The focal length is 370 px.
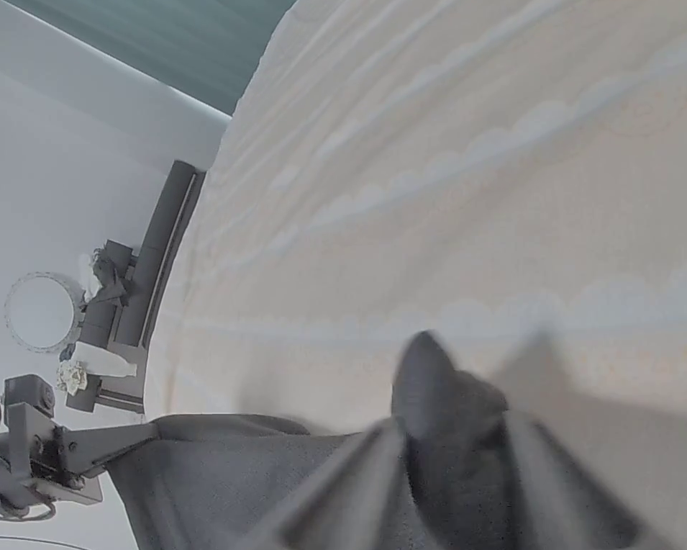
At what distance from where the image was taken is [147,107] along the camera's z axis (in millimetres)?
2374

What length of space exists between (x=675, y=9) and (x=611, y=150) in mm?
64

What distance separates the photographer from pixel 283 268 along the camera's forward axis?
31.7cm

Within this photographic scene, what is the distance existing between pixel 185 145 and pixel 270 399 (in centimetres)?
267.3

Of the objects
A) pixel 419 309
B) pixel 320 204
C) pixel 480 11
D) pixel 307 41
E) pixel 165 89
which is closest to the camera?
pixel 419 309

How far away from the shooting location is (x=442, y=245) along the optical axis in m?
0.159

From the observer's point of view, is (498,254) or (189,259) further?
(189,259)

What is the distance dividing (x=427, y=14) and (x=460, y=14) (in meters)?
0.051

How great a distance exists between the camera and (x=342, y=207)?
25.3 centimetres

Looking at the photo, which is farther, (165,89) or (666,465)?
(165,89)

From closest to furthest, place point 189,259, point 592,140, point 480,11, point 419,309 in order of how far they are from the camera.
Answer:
point 592,140
point 419,309
point 480,11
point 189,259

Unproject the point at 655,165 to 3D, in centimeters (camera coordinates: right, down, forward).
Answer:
(9.1, -3.1, 8.1)

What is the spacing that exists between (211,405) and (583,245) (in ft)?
1.325

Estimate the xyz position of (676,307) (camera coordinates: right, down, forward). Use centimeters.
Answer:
(8.4, 1.1, 7.2)

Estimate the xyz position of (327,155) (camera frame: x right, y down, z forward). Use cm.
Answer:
(-1.6, -10.0, 31.1)

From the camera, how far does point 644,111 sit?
86mm

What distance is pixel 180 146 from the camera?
2.512 m

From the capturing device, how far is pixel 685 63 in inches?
2.90

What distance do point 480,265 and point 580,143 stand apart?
5.9 centimetres

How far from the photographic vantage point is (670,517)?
61mm

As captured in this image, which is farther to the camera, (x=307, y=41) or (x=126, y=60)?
(x=126, y=60)

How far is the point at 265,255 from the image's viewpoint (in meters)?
0.375

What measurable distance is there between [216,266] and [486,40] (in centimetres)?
49.1
